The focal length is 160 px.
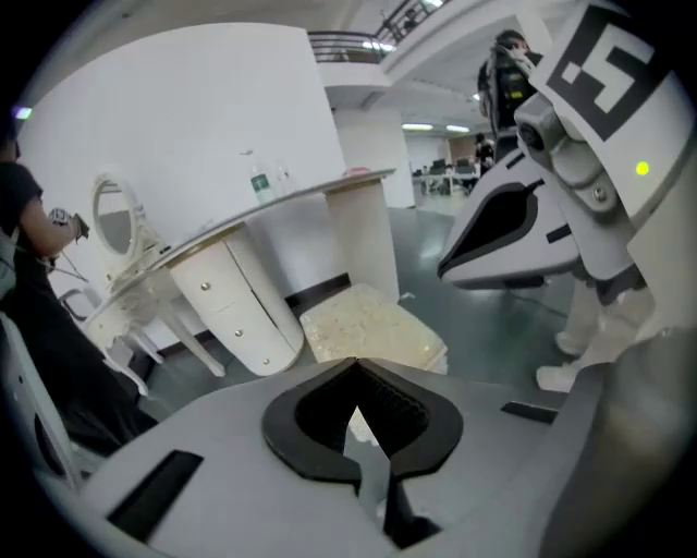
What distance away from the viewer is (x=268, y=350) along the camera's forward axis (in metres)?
0.657

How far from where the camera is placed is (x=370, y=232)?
28.35 inches

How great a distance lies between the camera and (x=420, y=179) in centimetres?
497.4

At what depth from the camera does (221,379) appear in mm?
735

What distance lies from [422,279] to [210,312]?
116.1cm

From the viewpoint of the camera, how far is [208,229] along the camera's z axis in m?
0.377

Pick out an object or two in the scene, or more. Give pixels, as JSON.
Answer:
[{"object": "stool", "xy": [377, 327]}]

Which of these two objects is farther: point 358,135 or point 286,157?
point 358,135

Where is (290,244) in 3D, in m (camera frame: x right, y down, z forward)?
(-0.416, -0.223, 1.048)

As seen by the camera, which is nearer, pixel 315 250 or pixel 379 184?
pixel 379 184

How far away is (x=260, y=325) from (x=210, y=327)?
0.201m

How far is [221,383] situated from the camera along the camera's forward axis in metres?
0.717

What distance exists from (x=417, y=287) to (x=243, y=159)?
4.251 feet

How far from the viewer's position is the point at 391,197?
13.013 ft

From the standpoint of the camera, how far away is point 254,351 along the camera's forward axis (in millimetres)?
618

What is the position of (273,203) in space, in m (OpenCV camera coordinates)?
(-0.246, -0.234, 0.461)

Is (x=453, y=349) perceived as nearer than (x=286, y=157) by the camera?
Yes

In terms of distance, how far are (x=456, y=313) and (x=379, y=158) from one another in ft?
13.345
